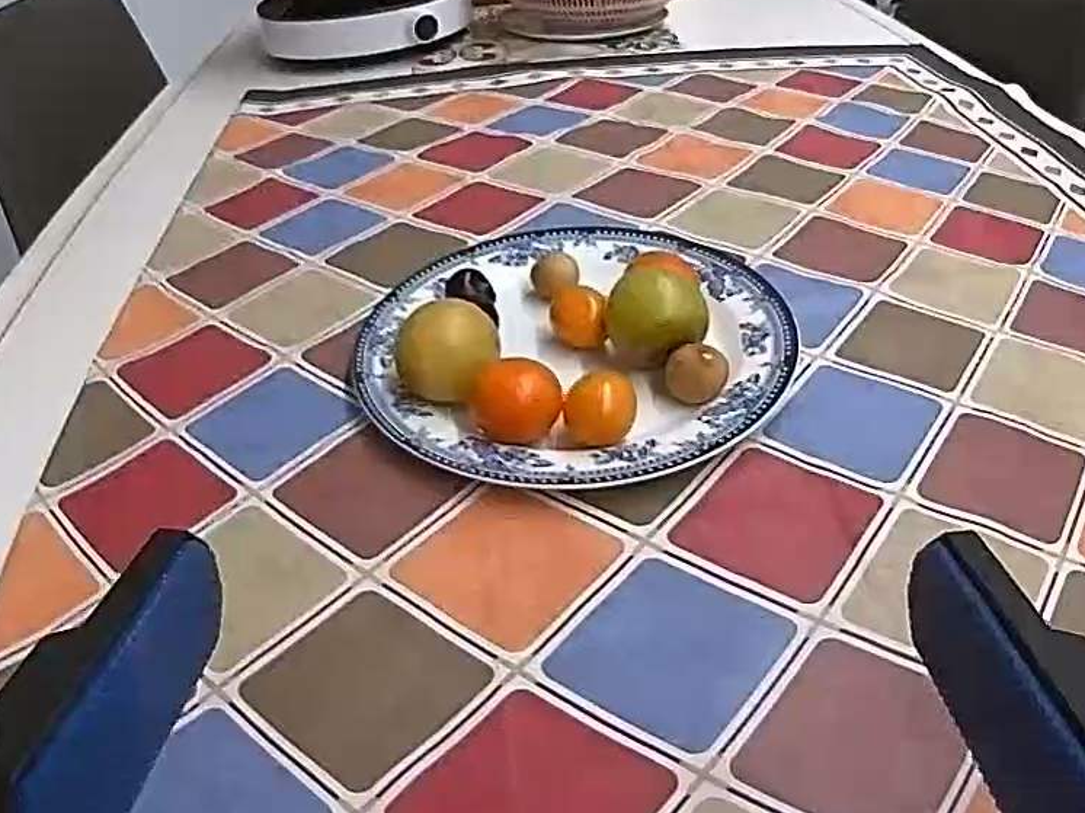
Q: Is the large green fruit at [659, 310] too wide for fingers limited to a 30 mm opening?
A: Yes
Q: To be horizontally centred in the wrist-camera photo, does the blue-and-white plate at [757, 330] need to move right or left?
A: left
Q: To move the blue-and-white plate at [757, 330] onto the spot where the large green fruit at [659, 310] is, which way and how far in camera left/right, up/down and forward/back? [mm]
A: 53 left, 11 up, 33 back
